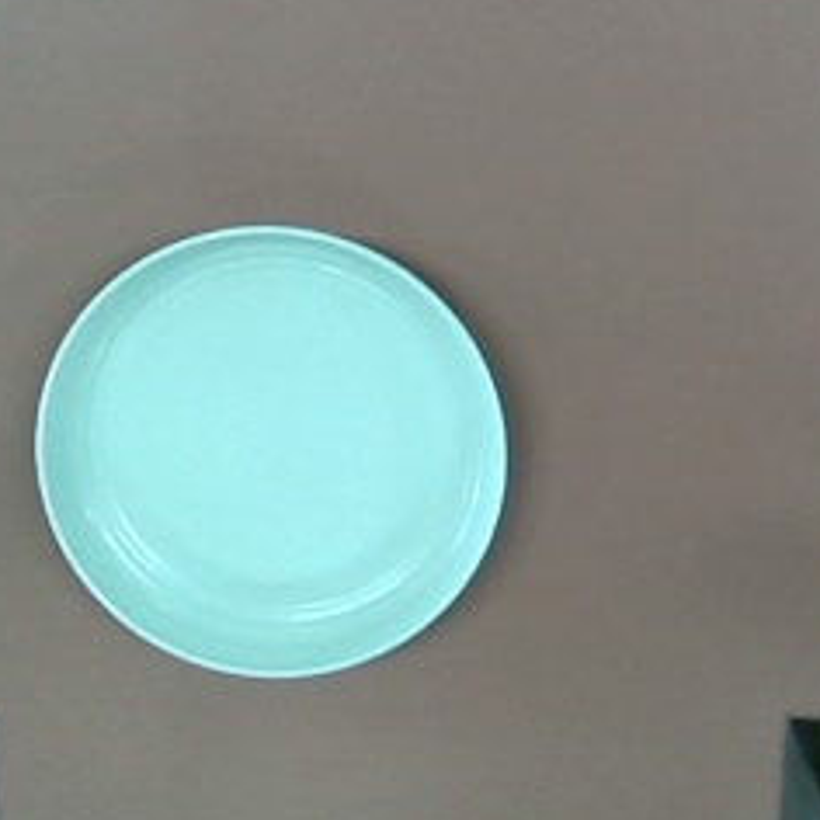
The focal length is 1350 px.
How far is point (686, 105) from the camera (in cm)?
56.4
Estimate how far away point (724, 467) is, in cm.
58.9
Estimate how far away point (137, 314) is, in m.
0.57
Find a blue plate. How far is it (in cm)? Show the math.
Position in the image: (276, 446)
Opposite edges: (107, 288), (436, 617)
Size in pixels = √((436 − 107)² + (617 − 288)²) = 465 px
Physical size ≈ 19.9 cm
Distance from the camera = focal length × physical size ÷ size in pixels = 1350 × 19.9 ÷ 465 = 57.8 cm
